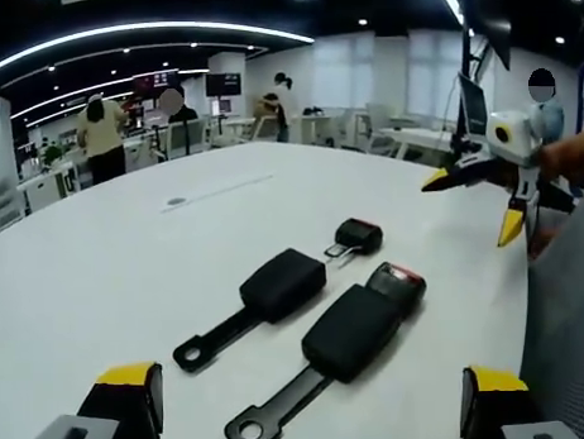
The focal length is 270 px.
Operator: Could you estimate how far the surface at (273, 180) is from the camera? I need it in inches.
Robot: approximately 24.2 in
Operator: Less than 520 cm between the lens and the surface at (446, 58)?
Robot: yes
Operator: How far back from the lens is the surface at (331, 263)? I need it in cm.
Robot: approximately 30.5 cm
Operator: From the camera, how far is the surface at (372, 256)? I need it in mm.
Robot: approximately 317 mm
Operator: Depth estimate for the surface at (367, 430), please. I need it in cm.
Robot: approximately 12.8 cm
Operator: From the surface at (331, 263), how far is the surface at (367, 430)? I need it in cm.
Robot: approximately 19.6 cm
